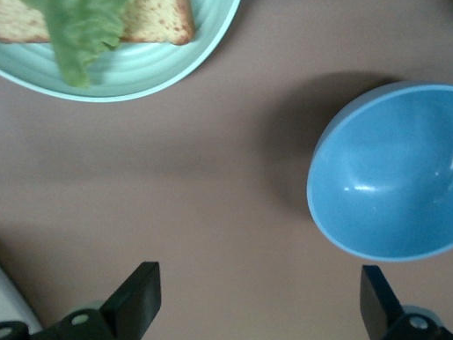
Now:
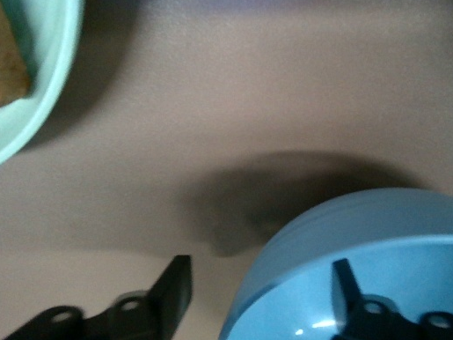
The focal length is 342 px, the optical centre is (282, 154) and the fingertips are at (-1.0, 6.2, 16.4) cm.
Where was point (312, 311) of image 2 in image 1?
[351, 173]
